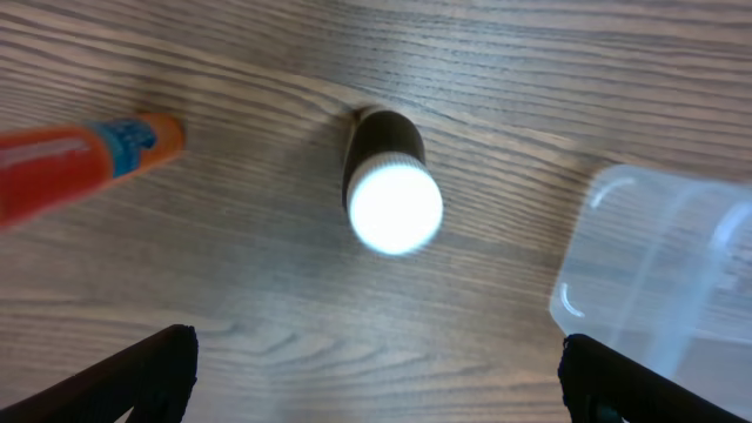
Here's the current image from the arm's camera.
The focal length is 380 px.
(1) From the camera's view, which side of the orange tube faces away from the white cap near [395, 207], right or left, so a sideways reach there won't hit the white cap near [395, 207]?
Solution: Left.
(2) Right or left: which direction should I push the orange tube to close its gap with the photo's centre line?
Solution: Right.
